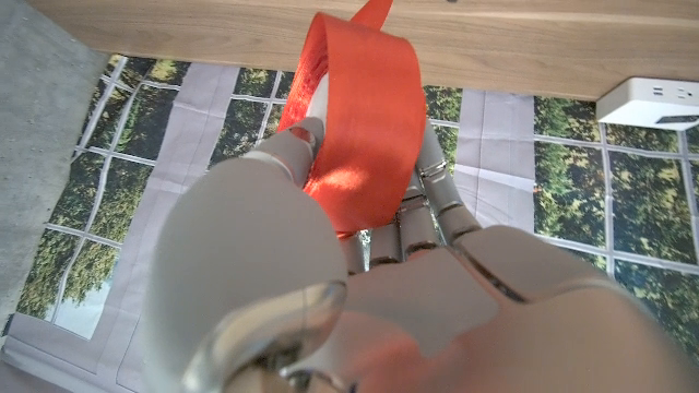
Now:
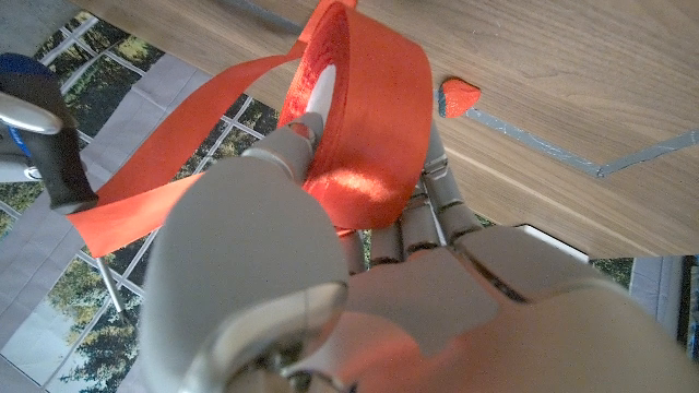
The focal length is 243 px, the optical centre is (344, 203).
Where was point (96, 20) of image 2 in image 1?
[126, 59]
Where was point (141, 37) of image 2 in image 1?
[166, 56]
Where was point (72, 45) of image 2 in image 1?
[114, 89]
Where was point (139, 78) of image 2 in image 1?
[176, 93]
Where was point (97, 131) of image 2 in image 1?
[158, 153]
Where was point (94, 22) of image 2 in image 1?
[124, 61]
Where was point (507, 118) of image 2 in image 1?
out of view
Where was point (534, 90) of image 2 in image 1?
out of view
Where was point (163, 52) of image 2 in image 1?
[189, 63]
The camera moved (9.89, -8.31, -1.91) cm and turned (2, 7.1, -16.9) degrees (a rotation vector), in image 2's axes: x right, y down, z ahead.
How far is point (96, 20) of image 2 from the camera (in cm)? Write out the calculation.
Same point in image 1: (126, 59)
Lens distortion: small, but non-square pixels can throw off triangulation
Estimated depth: about 67.2 cm
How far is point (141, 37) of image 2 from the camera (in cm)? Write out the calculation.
Same point in image 1: (166, 56)
Lens distortion: small, but non-square pixels can throw off triangulation
Estimated depth: about 64.5 cm
